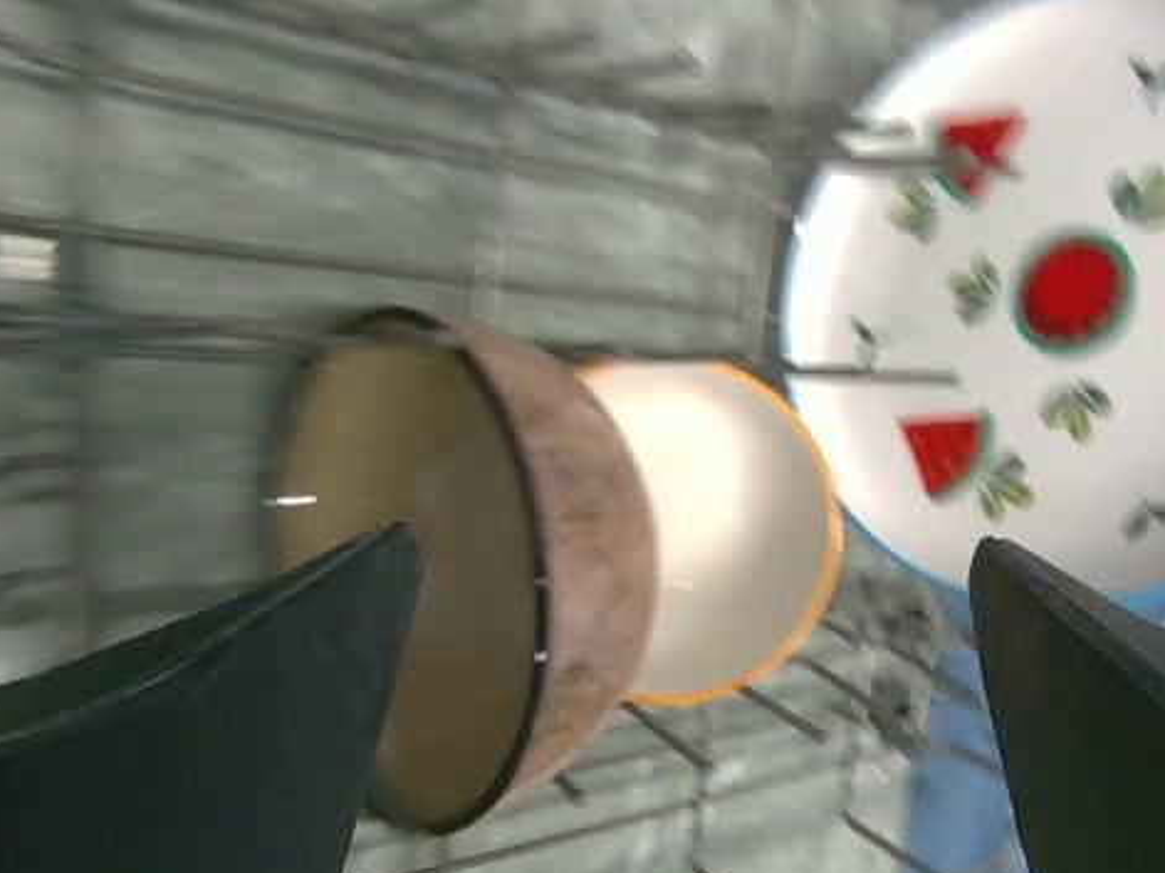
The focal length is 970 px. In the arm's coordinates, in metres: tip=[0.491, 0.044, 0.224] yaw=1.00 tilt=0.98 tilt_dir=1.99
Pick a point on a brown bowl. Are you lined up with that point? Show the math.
Brown bowl: at (570, 604)
Spot straight below the gripper: (341, 444)
Offset right in the picture ≈ 0.013 m
Offset up in the picture ≈ -0.025 m
Picture right, in the arm's axes = (cos(yaw), sin(yaw)) = (cos(1.00), sin(1.00)) = (0.540, 0.841)
Picture up, in the arm's axes = (-sin(yaw), cos(yaw)) = (-0.841, 0.540)
Move = offset right × picture right + offset up × picture up = 0.013 × (0.540, 0.841) + (-0.025) × (-0.841, 0.540) = (0.028, -0.003) m
Goal = tip + move = (0.491, 0.044) + (0.028, -0.003) = (0.519, 0.041) m
Length of the move = √(0.028² + (-0.003)²) = 0.028 m
Lined up (within 0.02 m)? 0.028 ≥ 0.02, so no
